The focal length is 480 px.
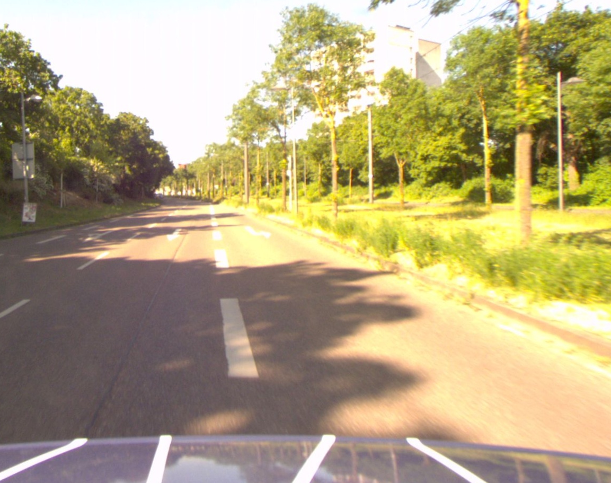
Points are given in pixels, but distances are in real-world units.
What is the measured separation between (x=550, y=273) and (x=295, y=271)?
4.91m

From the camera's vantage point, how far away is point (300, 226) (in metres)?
18.7

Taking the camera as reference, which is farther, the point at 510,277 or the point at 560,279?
the point at 510,277

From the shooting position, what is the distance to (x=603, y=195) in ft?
122

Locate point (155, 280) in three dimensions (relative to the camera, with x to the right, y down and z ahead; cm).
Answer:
(-296, 79, 906)

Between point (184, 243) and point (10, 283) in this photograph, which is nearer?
point (10, 283)

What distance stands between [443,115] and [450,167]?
1985cm

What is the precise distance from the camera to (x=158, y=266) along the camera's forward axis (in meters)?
10.6

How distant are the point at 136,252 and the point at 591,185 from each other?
37109 millimetres

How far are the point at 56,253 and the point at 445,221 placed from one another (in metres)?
16.6

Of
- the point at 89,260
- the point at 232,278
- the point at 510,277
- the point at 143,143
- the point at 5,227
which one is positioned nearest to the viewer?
the point at 510,277

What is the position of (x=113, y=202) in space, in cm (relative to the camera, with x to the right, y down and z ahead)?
(-1797, -347, 4195)

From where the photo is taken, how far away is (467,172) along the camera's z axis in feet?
175

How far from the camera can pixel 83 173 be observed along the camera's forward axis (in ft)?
126

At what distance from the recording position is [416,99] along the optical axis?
118 feet

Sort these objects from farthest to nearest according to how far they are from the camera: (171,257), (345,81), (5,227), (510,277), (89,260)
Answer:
(5,227)
(345,81)
(171,257)
(89,260)
(510,277)

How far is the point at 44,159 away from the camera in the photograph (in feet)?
96.5

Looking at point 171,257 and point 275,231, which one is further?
point 275,231

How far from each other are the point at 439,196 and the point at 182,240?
42885 mm

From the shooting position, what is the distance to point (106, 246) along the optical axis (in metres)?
14.4

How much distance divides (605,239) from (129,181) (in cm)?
5077

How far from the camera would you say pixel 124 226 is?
22554mm

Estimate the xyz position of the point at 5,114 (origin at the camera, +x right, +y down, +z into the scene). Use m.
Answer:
(-13.51, -5.68, 18.72)
